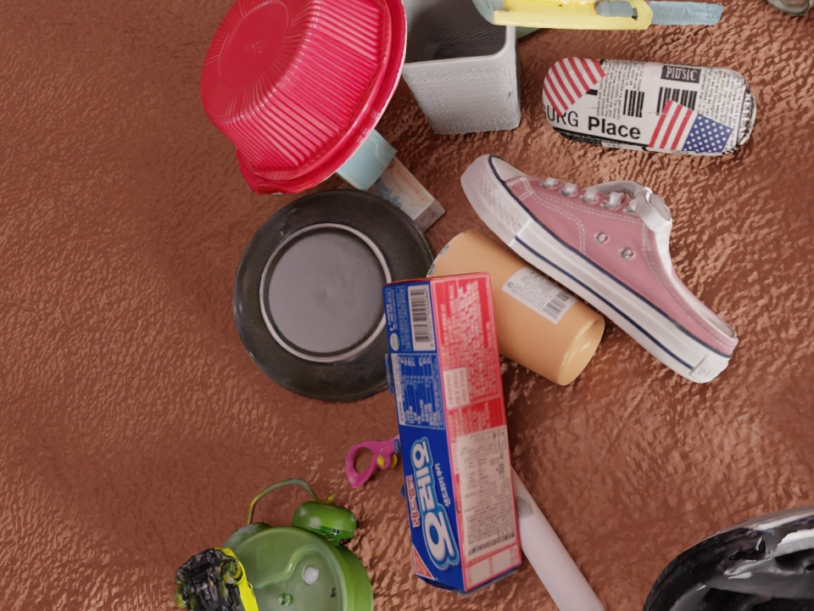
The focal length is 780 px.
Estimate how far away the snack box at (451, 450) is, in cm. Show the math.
Opposite edges: (434, 277), (469, 592)
Actual span: about 21.5 cm
Span in pixels = sqrt((469 - 434)^2 + (592 - 277)^2) = 317 px
Distance from the camera = focal length * actual span / span in pixels = 780 * 21.5 / 317 = 52.9 cm
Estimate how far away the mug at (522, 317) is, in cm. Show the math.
Opposite edges: (437, 254), (590, 360)
Actual span: about 13.9 cm
Span in pixels = sqrt((590 - 437)^2 + (360 - 254)^2) = 186 px
Distance from the camera = focal length * actual span / span in pixels = 780 * 13.9 / 186 = 58.3 cm
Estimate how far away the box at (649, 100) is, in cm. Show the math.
Opposite edges: (541, 97), (756, 114)
Actual span: about 16.4 cm
Span in pixels = sqrt((756 - 541)^2 + (114 - 97)^2) = 216 px
Distance from the camera = focal length * actual span / span in pixels = 780 * 16.4 / 216 = 59.2 cm
